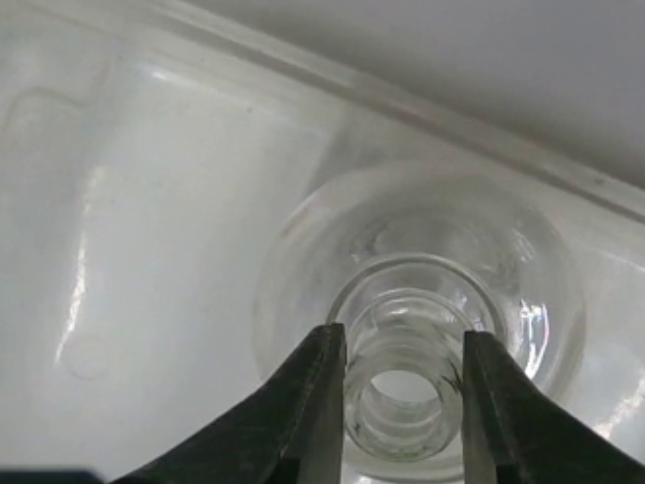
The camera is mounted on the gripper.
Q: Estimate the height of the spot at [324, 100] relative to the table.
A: Its height is 0.0in.
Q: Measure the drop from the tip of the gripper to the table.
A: The drop is 3.2in.
